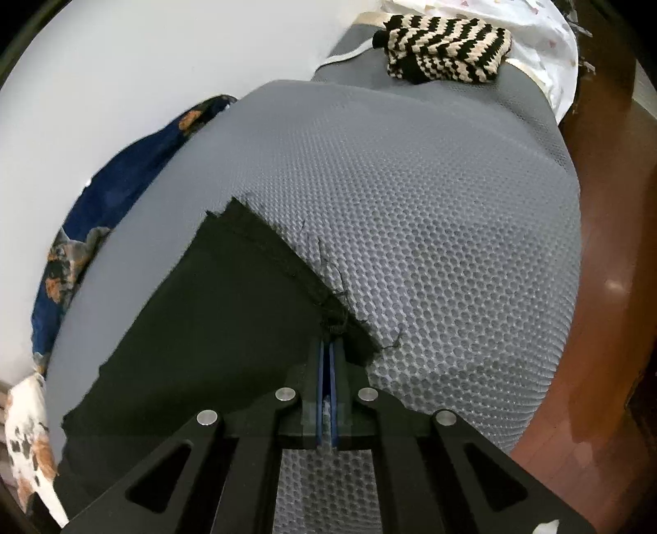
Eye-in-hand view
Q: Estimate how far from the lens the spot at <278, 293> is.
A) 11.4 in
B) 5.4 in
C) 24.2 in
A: B
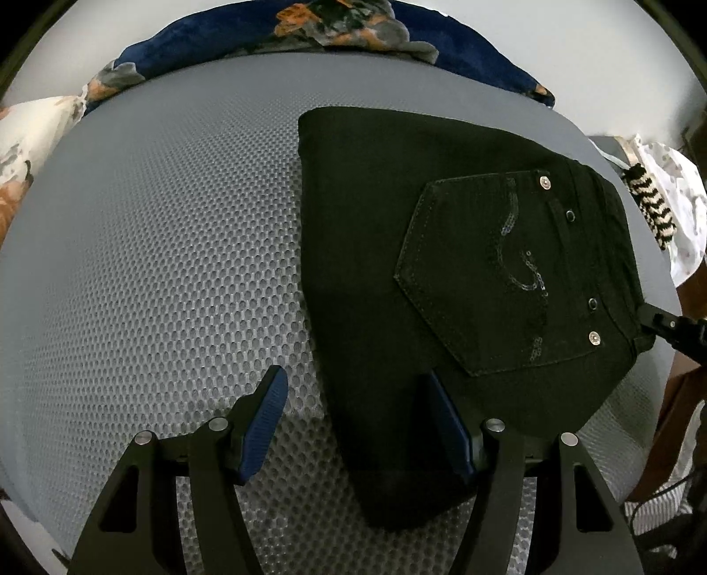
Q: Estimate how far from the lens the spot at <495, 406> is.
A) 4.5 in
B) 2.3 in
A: A
